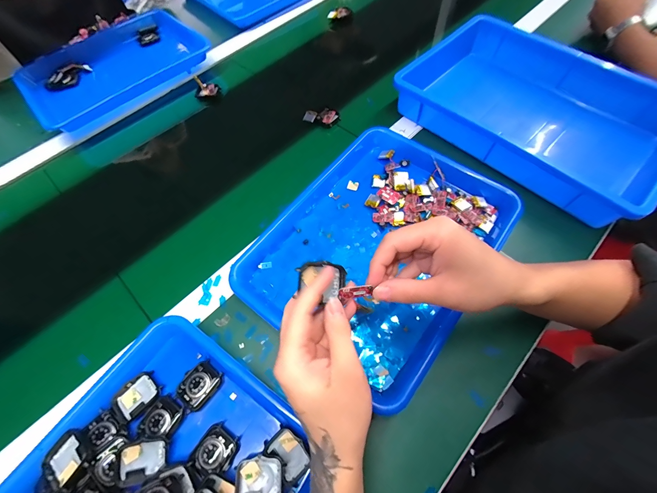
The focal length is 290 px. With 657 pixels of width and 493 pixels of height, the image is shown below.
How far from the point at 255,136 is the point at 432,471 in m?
1.05

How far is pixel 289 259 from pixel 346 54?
3.614ft

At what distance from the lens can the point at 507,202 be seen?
1.270 ft

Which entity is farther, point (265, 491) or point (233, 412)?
point (233, 412)

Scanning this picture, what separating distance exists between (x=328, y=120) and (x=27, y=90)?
21.99 inches

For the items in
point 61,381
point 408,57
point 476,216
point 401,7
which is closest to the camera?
point 476,216

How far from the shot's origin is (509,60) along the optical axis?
503mm

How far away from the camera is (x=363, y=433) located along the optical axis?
0.21 metres

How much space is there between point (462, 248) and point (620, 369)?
0.543 feet

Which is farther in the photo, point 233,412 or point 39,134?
point 39,134

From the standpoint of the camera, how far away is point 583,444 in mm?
234

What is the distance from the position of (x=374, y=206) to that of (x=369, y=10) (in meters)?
1.16

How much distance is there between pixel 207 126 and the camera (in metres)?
0.95

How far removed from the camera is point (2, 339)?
0.82 metres

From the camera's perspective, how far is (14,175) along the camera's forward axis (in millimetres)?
486

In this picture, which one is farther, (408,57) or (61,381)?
(408,57)

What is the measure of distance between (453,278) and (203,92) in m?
0.57

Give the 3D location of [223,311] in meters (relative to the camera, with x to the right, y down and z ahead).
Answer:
(-0.131, 0.081, 0.360)

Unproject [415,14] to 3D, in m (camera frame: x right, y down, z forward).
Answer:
(0.345, -0.926, 1.152)

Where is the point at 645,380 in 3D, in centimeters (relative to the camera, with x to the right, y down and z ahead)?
(24.5, 10.3, 22.4)

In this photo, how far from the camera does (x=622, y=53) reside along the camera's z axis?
0.56 meters

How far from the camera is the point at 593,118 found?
1.590ft

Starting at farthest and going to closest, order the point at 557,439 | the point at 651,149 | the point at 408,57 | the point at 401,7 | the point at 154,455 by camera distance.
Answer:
the point at 408,57 → the point at 401,7 → the point at 651,149 → the point at 154,455 → the point at 557,439
